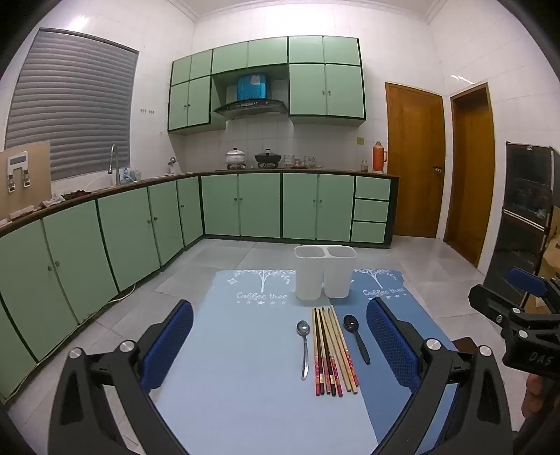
depth at the surface at (x=428, y=303) (m) ... 1.19
depth at the surface at (x=159, y=106) (m) ... 1.93
depth at the surface at (x=180, y=78) (m) ... 1.92
depth at the surface at (x=189, y=254) (m) ... 2.03
depth at the surface at (x=184, y=384) (m) ... 0.28
depth at the surface at (x=297, y=188) (m) ... 2.09
camera range to the surface at (x=163, y=152) (m) ... 2.21
